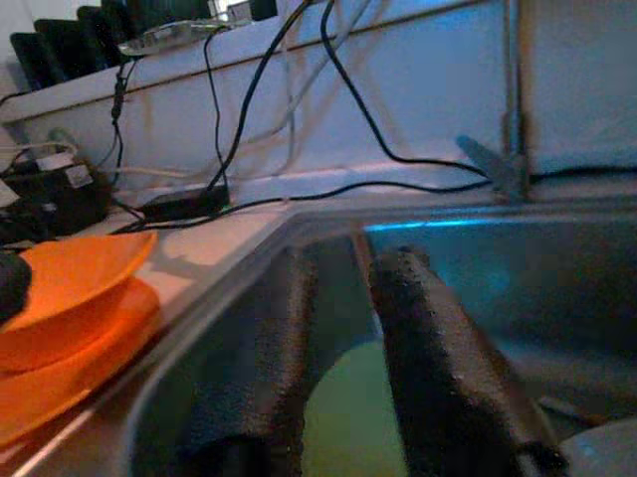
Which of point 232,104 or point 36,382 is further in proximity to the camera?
point 232,104

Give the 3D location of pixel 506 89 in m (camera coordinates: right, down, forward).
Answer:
(0.189, -0.146, 0.399)

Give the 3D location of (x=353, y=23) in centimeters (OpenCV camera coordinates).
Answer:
(3.8, -22.3, 41.9)

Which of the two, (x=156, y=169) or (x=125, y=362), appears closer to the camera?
(x=125, y=362)

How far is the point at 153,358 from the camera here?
12.23 inches

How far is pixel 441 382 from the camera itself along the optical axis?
0.061 metres

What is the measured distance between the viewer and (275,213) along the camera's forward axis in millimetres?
563

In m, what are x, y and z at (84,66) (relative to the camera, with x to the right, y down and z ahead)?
(-0.439, -0.316, 0.744)

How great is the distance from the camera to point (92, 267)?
0.394 meters

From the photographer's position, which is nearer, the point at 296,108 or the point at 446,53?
the point at 446,53

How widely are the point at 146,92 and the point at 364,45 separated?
362 mm

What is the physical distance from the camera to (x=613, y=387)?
0.389 metres

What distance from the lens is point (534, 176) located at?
1.489 feet

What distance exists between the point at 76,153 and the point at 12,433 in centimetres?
60.1

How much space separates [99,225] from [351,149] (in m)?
0.484

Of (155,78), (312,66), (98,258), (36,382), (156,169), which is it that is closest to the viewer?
(36,382)

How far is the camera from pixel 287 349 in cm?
6.5

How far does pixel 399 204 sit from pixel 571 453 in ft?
0.969

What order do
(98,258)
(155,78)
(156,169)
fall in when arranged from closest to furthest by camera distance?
(98,258) < (155,78) < (156,169)

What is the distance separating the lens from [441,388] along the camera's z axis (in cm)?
6.1

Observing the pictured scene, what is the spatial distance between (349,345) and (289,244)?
0.488 ft

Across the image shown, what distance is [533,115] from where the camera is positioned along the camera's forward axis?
43.5 centimetres

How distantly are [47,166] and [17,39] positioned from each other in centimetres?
27.3
